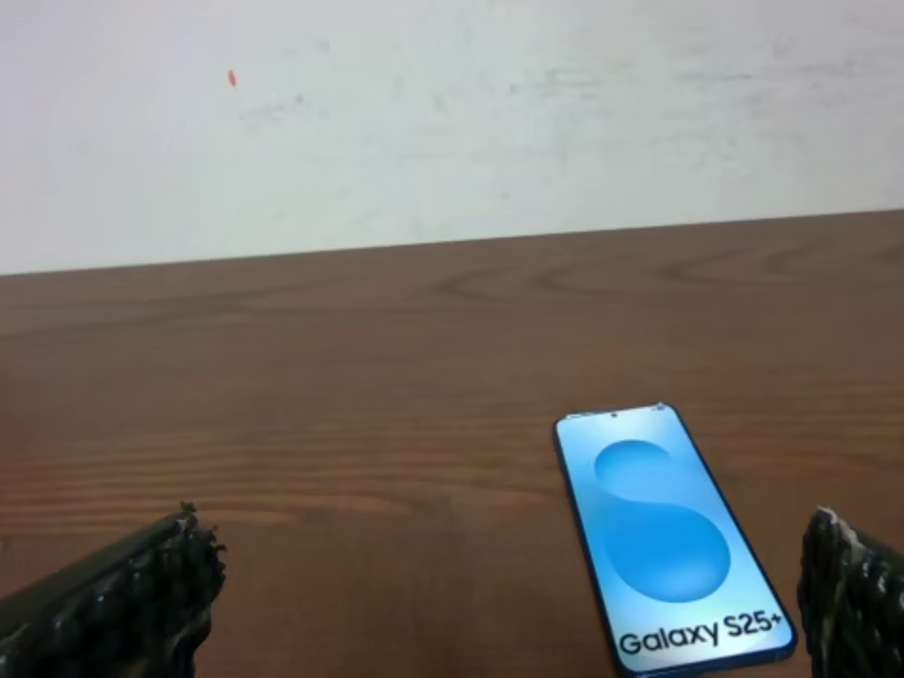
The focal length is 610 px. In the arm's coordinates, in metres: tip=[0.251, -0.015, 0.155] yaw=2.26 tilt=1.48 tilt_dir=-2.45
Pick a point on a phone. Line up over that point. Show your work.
Phone: at (695, 618)
Where the gripper would land: below the picture
Offset right in the picture ~ 0.067 m
Offset up in the picture ~ 0.094 m
Picture right, in the arm's axes = (cos(yaw), sin(yaw)) = (cos(2.26), sin(2.26)) = (-0.636, 0.772)
Picture up, in the arm's axes = (-sin(yaw), cos(yaw)) = (-0.772, -0.636)
Move = offset right * picture right + offset up * picture up = 0.067 * (-0.636, 0.772) + 0.094 * (-0.772, -0.636) = (-0.115, -0.008) m
New position = tip + move = (0.251, -0.015) + (-0.115, -0.008) = (0.136, -0.023) m
Length of the move = sqrt((-0.115)**2 + (-0.008)**2) = 0.115 m
Lined up before moving (within 0.02 m)? 0.115 >= 0.02, so no
